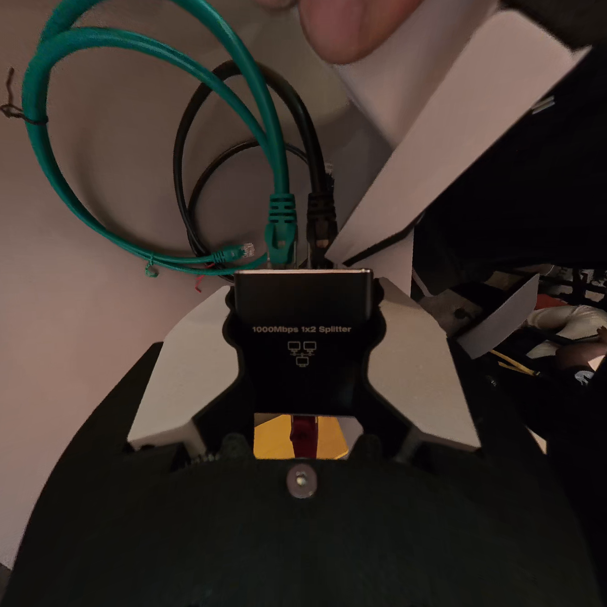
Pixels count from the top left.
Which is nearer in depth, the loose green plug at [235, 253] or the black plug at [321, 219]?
the black plug

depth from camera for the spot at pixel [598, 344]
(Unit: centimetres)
~119.7cm

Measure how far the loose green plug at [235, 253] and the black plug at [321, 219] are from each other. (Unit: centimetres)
~17.6cm

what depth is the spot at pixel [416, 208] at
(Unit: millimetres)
~64mm

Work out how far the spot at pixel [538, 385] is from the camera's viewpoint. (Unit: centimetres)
~120.6cm

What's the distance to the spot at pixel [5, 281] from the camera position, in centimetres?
~19.8cm

